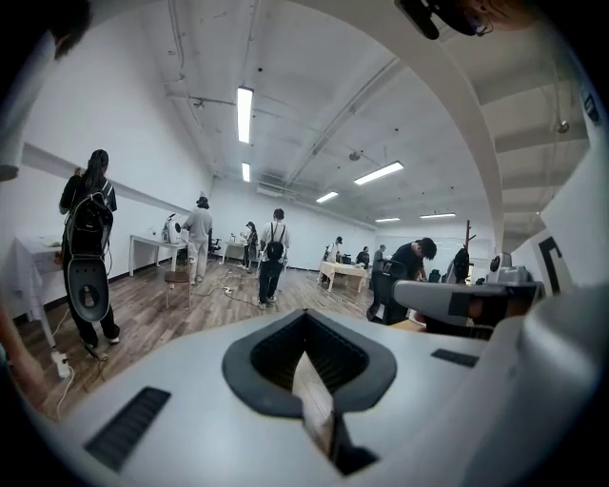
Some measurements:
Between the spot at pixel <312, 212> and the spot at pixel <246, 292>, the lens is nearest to the spot at pixel <246, 292>.
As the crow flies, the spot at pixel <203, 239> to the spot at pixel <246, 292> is 1.30 m.
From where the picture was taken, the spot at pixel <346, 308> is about 2.72 m away.
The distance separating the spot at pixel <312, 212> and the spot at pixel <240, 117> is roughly 4.20 m.
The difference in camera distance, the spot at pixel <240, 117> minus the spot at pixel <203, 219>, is -0.69 m.
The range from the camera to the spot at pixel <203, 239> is 2.27 m.
